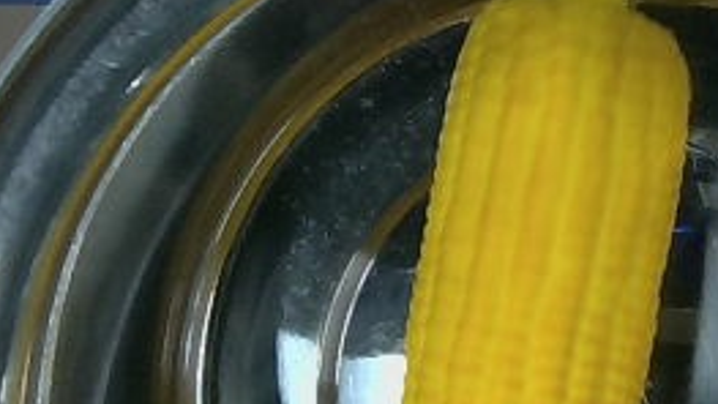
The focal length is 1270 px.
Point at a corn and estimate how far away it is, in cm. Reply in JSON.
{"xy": [561, 154], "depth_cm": 23.6}
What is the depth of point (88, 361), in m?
0.245
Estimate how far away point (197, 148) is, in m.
0.252
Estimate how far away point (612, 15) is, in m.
0.245
